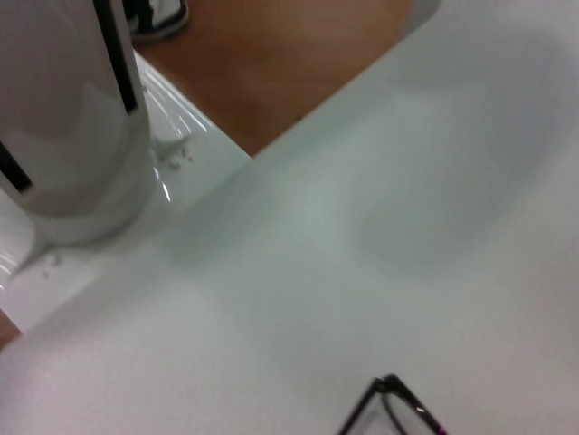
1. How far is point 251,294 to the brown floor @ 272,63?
80.6 centimeters
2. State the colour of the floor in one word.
Brown
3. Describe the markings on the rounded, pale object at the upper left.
It has dark black stripes on a pale, shiny surface.
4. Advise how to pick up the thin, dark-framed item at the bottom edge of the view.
Grip it gently by its frame so that it doesn't bend.
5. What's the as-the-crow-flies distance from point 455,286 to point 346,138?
10.0 centimeters
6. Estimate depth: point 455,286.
28.8 centimeters
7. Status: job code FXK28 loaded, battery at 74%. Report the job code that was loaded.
The loaded job code is FXK28.
